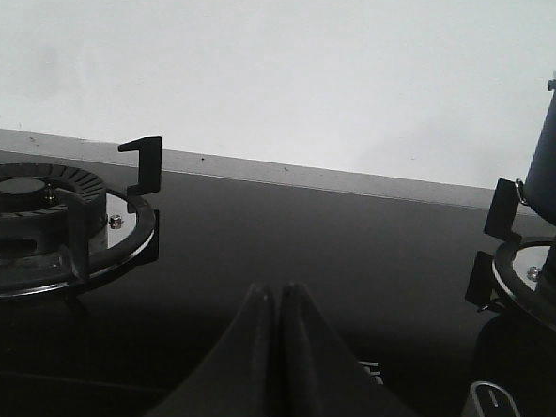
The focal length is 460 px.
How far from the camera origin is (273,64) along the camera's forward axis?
0.531m

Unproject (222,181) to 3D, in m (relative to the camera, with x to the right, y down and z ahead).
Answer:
(-0.060, -0.029, 0.493)

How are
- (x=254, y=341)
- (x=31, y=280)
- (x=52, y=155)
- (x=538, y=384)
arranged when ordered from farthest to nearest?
(x=52, y=155)
(x=31, y=280)
(x=538, y=384)
(x=254, y=341)

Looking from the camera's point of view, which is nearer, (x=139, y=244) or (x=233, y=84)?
(x=139, y=244)

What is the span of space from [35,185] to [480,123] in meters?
0.475

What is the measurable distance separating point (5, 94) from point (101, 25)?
149 millimetres

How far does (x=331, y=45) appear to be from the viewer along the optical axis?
522 millimetres

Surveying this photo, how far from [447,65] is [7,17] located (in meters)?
0.502

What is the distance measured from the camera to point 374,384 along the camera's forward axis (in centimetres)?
6.6

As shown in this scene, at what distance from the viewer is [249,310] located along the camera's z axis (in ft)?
0.312

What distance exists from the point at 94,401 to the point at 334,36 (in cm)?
44.0

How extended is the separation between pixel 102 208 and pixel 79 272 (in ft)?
0.238

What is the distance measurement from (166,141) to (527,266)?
0.411 metres

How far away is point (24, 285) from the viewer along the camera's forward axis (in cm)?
27.0

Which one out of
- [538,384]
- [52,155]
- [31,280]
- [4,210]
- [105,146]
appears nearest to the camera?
[538,384]

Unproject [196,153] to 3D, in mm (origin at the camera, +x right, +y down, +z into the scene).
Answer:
(-101, -69, 575)

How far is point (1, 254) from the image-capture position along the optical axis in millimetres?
285

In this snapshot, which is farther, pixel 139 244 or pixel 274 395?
pixel 139 244

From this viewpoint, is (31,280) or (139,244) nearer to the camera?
(31,280)

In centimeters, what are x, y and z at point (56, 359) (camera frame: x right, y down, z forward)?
(-10.8, 7.3, 23.2)

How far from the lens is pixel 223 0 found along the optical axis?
0.506 metres

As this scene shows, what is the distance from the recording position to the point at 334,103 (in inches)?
21.55

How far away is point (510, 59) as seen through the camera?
52.2cm
